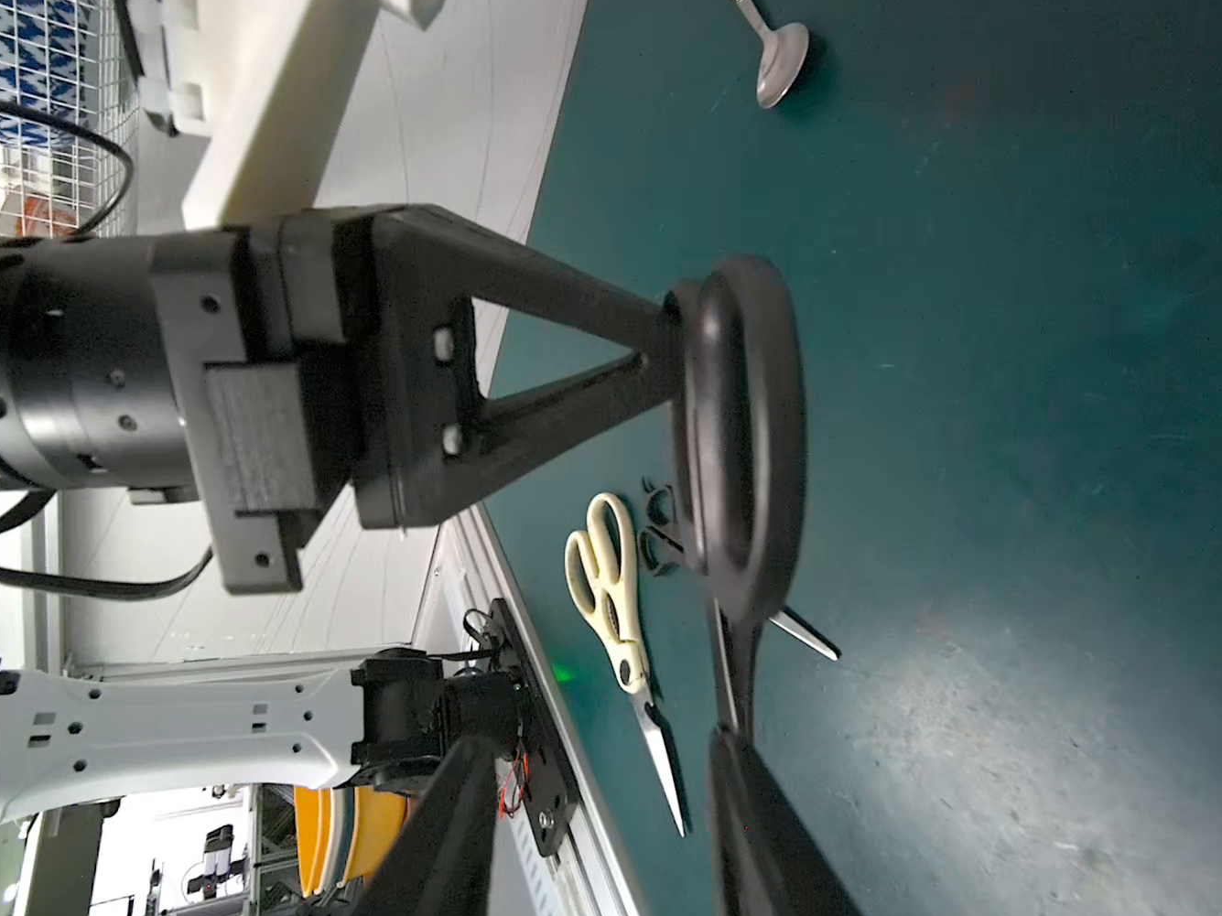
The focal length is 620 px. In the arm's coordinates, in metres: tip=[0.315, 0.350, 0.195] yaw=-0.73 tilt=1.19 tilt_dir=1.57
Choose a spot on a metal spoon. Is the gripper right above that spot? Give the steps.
Metal spoon: at (780, 56)
Where the gripper would land: (1099, 718)
Error right in the image ≈ -0.075 m
Error up in the image ≈ 0.299 m
Image right, in the arm's axes = (cos(yaw), sin(yaw)) = (cos(-0.73), sin(-0.73)) = (0.745, -0.667)
Image up, in the arm's axes = (-sin(yaw), cos(yaw)) = (0.667, 0.745)
Move = error right × image right + error up × image up = -0.075 × (0.745, -0.667) + 0.299 × (0.667, 0.745) = (0.144, 0.273) m
Goal = tip + move = (0.315, 0.350) + (0.144, 0.273) = (0.459, 0.623) m
Length of the move = √(0.144² + 0.273²) = 0.309 m
Lined up (within 0.02 m)? 0.309 ≥ 0.02, so no
